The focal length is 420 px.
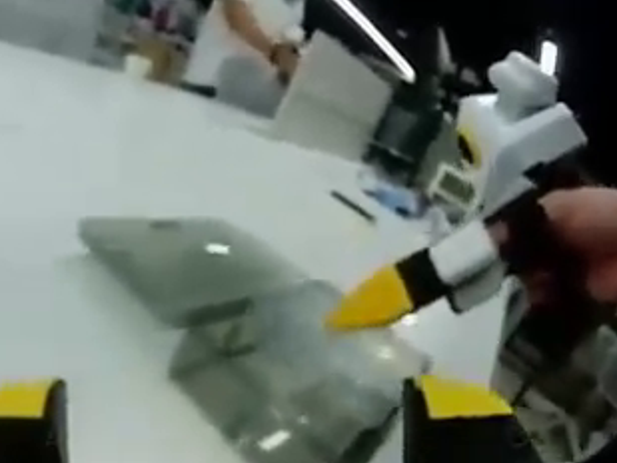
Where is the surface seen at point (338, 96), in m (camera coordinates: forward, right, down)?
(1.467, 0.117, -0.477)

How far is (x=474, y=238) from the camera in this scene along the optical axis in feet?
0.66

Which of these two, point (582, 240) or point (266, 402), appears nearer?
point (582, 240)

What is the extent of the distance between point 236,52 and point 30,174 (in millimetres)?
1416

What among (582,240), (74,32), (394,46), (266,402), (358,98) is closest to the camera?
(582,240)

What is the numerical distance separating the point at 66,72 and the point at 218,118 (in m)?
0.46

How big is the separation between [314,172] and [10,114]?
0.77 meters

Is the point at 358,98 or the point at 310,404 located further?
the point at 358,98

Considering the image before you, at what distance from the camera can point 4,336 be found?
18.0 centimetres

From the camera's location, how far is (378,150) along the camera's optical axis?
2141 mm

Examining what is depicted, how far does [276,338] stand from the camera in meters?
0.31

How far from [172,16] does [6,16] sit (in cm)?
365.2

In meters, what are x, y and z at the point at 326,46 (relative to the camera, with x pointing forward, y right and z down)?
(1.257, 0.072, -0.579)

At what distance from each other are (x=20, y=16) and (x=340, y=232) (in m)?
1.14

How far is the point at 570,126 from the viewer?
21.4 centimetres

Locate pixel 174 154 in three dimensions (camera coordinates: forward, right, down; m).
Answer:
(0.626, -0.206, -0.119)

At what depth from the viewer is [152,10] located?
3933 millimetres

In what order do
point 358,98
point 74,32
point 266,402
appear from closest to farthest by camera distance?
1. point 266,402
2. point 74,32
3. point 358,98

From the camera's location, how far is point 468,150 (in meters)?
0.26

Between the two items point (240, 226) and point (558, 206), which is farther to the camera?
point (240, 226)

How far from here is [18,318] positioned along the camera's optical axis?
0.650 ft

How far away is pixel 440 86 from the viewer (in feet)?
7.08

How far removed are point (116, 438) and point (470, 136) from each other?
26.1cm
